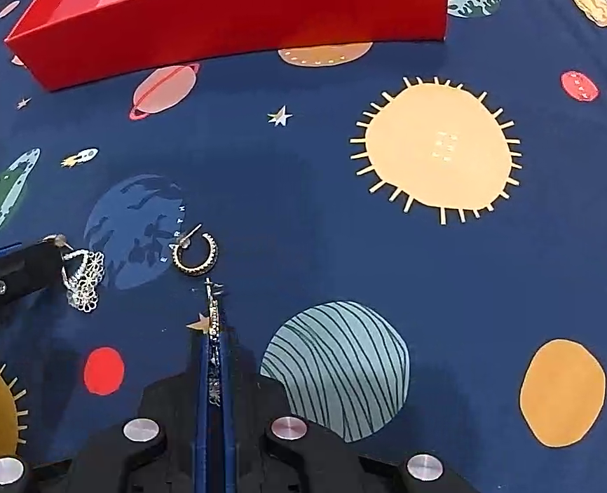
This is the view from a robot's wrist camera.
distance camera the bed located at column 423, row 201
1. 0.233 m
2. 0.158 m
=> 2.
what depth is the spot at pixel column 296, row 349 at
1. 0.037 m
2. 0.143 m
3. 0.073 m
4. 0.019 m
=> 2.
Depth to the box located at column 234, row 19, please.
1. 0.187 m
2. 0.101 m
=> 1.
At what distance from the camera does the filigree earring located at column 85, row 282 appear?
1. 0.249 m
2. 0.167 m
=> 2.
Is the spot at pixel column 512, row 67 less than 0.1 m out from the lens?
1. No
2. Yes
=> 1.
